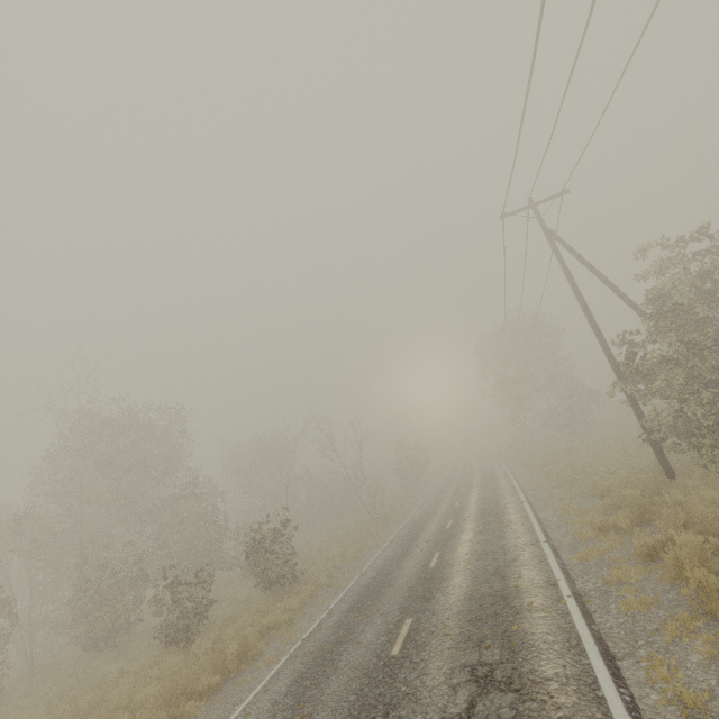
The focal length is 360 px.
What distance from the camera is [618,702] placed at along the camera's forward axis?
4.56 meters

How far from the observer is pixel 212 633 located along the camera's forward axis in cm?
1328

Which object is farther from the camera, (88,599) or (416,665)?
(88,599)

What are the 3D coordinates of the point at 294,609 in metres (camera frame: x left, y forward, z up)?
(2.47, 13.73, -9.55)

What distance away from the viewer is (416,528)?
1939cm

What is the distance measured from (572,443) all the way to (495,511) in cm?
1785

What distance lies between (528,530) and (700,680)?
808 cm

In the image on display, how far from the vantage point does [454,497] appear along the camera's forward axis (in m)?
24.9

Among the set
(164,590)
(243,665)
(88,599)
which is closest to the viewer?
(243,665)

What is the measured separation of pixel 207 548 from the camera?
75.4 feet

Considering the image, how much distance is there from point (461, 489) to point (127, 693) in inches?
869

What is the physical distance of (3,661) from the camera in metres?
15.9

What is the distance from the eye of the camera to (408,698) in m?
5.92

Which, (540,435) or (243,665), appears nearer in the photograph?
(243,665)

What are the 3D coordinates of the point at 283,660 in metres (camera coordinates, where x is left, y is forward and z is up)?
(1.99, 9.45, -7.90)

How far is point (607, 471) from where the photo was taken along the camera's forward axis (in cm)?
1723

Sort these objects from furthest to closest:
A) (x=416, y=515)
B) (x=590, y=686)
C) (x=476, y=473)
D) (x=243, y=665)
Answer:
(x=476, y=473)
(x=416, y=515)
(x=243, y=665)
(x=590, y=686)

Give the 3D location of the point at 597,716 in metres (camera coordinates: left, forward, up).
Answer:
(-2.95, 4.46, -4.43)

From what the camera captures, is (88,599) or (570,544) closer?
(570,544)

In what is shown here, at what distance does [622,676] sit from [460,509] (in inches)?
607

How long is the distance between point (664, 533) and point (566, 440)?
2817 centimetres

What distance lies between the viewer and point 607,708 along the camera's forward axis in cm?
453
